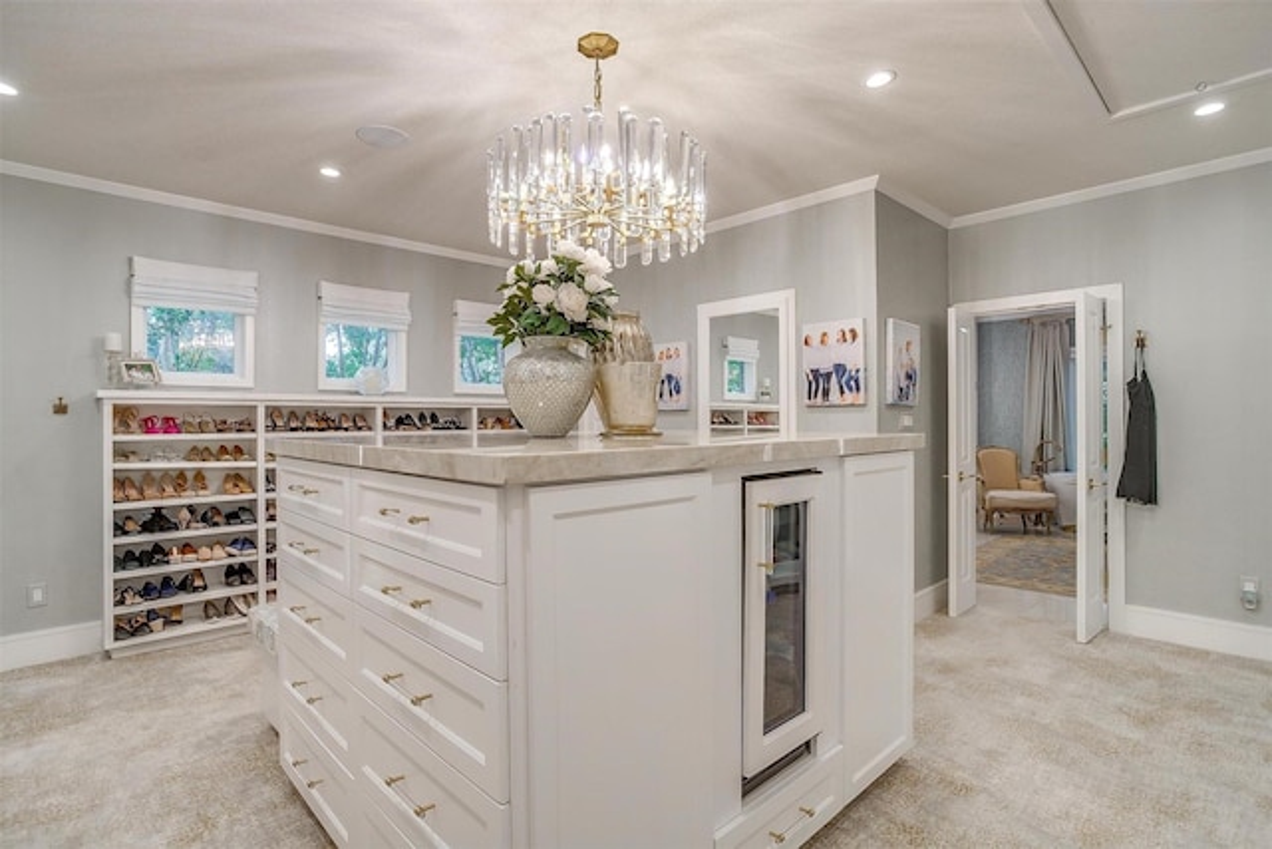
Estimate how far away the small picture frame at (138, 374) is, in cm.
384.9
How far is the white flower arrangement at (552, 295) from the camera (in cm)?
168.5
